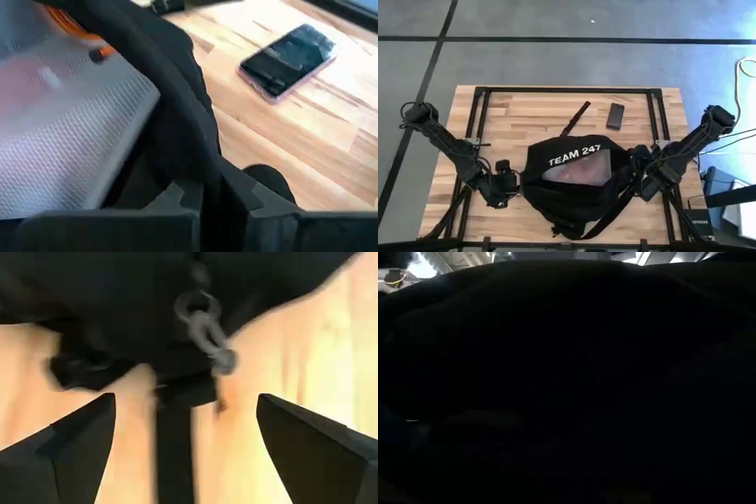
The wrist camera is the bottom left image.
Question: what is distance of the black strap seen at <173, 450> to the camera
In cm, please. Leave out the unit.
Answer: 16.5

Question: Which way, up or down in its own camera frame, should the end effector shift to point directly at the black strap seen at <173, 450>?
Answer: down

